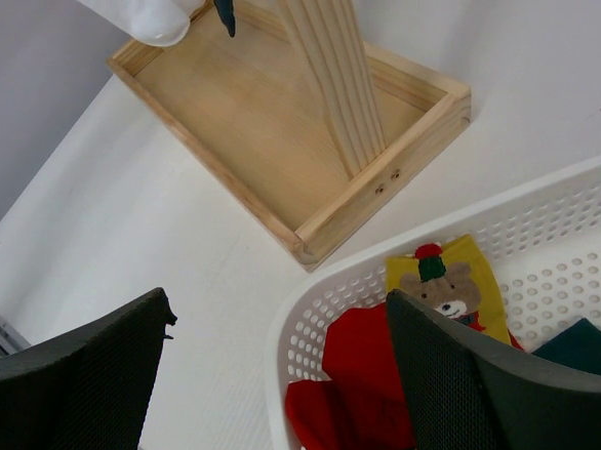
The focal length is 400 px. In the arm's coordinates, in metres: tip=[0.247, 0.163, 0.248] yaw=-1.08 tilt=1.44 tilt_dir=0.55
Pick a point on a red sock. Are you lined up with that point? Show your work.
Red sock: pixel (359, 390)
Where the gripper would land if lowered vertically: (375, 388)
Gap right in the picture ≈ -0.014 m
Gap up in the picture ≈ 0.002 m
Picture right, in the arm's axes = (cos(yaw), sin(yaw)) = (cos(-1.08), sin(-1.08)) = (0.471, -0.882)
Picture up, in the arm's axes = (-sin(yaw), cos(yaw)) = (0.882, 0.471)
Move = gap right × picture right + gap up × picture up = -0.014 × (0.471, -0.882) + 0.002 × (0.882, 0.471) = (-0.005, 0.013) m
Goal = tip + move = (0.247, 0.163) + (-0.005, 0.013) = (0.242, 0.176) m
Length of the move = √((-0.005)² + 0.013²) = 0.014 m
Lined up (within 0.02 m)? 0.014 < 0.02, so yes
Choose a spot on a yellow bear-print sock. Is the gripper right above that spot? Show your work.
Yellow bear-print sock: pixel (446, 287)
Where the gripper would land if lowered vertically: (375, 388)
Gap right in the picture ≈ 0.062 m
Gap up in the picture ≈ 0.060 m
Picture right, in the arm's axes = (cos(yaw), sin(yaw)) = (cos(-1.08), sin(-1.08)) = (0.471, -0.882)
Picture up, in the arm's axes = (-sin(yaw), cos(yaw)) = (0.882, 0.471)
Move = gap right × picture right + gap up × picture up = 0.062 × (0.471, -0.882) + 0.060 × (0.882, 0.471) = (0.082, -0.026) m
Goal = tip + move = (0.247, 0.163) + (0.082, -0.026) = (0.329, 0.137) m
Length of the move = √(0.082² + (-0.026)²) = 0.086 m
Lined up (within 0.02 m)? 0.086 ≥ 0.02, so no
